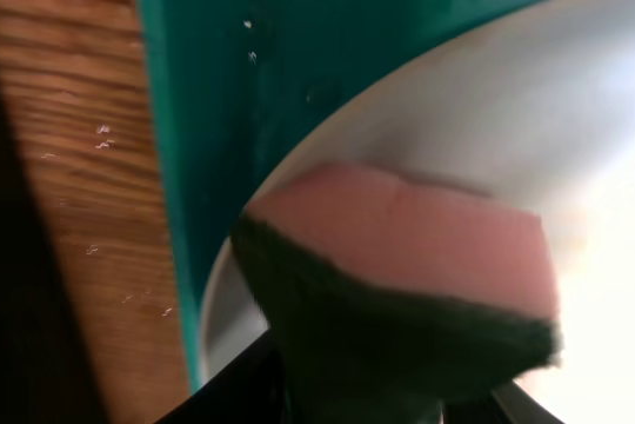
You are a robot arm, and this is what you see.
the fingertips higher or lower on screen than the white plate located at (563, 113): lower
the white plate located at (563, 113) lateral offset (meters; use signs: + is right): 0.04
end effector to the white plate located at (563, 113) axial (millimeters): 12
